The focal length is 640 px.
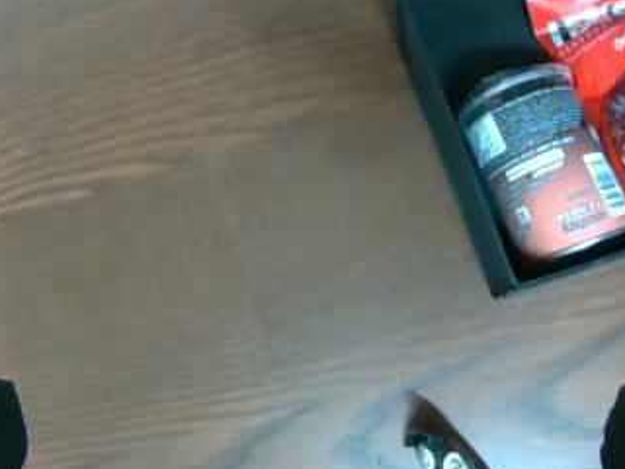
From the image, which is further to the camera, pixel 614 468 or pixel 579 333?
pixel 579 333

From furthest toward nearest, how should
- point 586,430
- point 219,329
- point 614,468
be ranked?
point 219,329, point 586,430, point 614,468

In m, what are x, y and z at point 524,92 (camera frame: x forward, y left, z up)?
(0.349, -0.118, 0.079)

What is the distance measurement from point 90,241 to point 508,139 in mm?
294

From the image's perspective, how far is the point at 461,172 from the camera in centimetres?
36.2

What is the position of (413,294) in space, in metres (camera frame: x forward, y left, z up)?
(0.412, -0.064, -0.038)

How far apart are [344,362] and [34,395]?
220mm

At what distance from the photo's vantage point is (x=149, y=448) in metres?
0.429

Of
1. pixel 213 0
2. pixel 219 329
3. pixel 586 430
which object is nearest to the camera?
pixel 586 430

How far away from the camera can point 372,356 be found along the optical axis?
41.2 centimetres

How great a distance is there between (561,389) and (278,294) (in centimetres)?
18.5

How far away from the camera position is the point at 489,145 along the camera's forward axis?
0.359 meters

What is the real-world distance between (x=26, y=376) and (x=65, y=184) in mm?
139

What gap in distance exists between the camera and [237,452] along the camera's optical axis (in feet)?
1.374

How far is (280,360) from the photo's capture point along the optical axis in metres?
0.421

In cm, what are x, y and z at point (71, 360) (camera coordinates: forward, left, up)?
(44.7, 16.8, -8.7)

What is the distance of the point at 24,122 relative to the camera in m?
0.479

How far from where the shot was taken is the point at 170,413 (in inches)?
16.92

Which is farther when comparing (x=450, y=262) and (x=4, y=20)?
(x=4, y=20)

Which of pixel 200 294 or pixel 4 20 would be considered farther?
pixel 4 20

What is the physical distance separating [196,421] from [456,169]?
0.234 metres

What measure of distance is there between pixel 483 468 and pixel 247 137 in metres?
0.262

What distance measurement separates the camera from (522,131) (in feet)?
1.136
